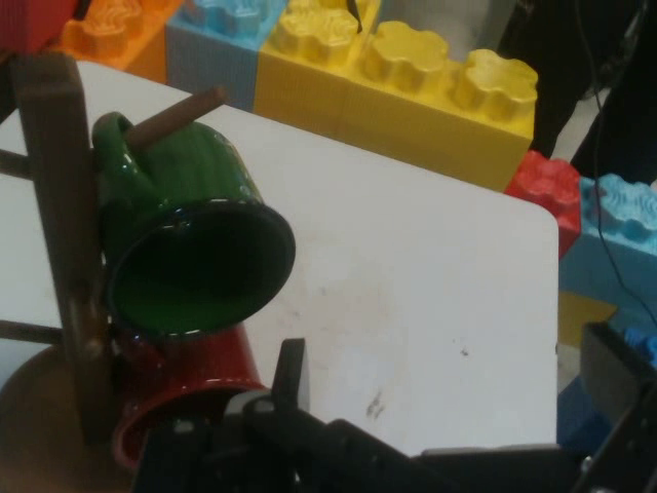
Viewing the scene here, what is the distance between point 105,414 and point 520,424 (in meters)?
0.34

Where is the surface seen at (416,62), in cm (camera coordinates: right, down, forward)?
(13.7, -29.2, 99.1)

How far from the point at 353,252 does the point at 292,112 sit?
20.42 inches

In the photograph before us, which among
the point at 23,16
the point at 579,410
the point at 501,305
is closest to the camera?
the point at 501,305

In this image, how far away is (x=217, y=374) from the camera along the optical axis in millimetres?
360

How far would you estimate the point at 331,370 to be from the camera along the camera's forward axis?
53.0 cm

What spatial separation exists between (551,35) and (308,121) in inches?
17.65

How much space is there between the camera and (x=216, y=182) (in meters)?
0.28

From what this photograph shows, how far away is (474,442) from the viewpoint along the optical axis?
0.52 m

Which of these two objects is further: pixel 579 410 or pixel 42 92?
pixel 579 410

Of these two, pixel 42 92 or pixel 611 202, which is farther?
pixel 611 202

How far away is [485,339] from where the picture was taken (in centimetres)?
58.4

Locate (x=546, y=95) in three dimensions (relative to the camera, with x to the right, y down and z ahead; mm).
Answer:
(402, -279, 1160)

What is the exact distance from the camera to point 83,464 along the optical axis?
43.0cm

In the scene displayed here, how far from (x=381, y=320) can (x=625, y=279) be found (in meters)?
0.78

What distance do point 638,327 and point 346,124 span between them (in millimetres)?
716

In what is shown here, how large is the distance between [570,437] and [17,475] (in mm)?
845

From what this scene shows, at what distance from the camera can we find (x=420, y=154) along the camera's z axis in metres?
1.06

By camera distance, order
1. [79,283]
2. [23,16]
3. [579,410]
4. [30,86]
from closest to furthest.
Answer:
1. [30,86]
2. [79,283]
3. [23,16]
4. [579,410]

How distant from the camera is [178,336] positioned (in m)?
0.31

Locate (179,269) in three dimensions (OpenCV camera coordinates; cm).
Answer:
(-8.2, 1.3, 33.8)

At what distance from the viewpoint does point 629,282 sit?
1.17 m

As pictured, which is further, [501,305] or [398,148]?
[398,148]
